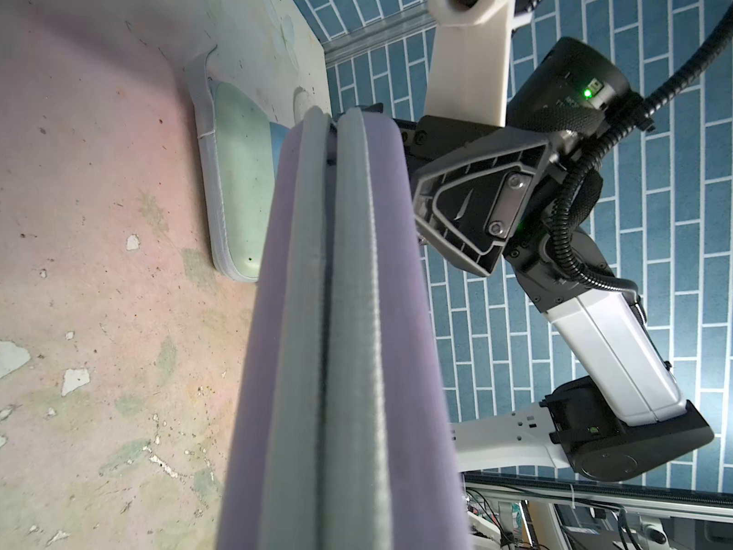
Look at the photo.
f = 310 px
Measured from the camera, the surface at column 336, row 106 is 75.4 centimetres away.
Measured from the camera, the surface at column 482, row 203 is 16.9 centimetres away.
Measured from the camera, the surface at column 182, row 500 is 22.3 centimetres away.
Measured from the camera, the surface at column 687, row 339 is 64.8 centimetres away.
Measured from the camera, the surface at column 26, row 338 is 14.7 centimetres away.
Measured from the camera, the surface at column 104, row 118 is 20.4 centimetres away.
